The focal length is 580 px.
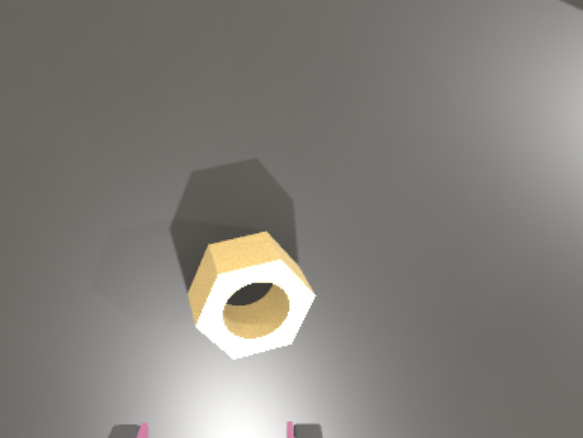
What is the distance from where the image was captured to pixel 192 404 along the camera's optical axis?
24.8cm

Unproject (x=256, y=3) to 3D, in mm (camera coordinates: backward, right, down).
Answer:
(-179, -11, -67)

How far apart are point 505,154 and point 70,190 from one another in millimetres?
165

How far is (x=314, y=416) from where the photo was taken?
0.273 metres

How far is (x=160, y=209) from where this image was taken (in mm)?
202

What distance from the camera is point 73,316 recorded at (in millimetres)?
211

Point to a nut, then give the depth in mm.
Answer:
[258, 316], 225 mm

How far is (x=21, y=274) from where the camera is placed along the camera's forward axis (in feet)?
0.649

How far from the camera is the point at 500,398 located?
307 millimetres

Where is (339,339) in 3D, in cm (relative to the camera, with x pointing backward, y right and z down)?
(-25.5, 2.1, 5.2)

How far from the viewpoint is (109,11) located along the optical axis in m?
0.168

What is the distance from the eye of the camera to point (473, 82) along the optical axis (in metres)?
0.215
